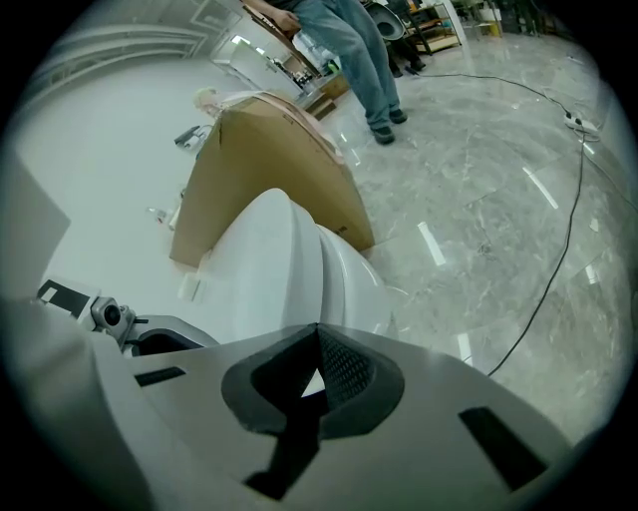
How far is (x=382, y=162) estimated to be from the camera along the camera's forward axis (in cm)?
76.4

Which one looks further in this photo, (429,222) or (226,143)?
(429,222)

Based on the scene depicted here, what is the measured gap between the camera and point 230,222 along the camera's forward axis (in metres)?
0.42

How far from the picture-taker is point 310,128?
0.43 metres

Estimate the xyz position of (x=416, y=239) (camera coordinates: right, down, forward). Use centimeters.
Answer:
(38.2, -4.7, 52.1)

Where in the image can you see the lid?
(265, 268)

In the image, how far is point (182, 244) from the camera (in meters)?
0.50

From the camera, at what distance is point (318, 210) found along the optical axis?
1.413 feet

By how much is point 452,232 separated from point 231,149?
0.71m

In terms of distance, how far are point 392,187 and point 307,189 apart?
20.50 inches

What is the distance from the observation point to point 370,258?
625 mm

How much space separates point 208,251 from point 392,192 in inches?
34.13

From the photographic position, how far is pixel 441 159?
20.70 inches

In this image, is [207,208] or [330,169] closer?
[207,208]

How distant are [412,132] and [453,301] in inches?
37.33

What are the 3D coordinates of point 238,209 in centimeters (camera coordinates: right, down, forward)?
(-22.4, -11.9, 38.7)

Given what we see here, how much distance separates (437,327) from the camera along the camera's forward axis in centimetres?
37.5

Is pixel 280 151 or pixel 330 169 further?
pixel 330 169
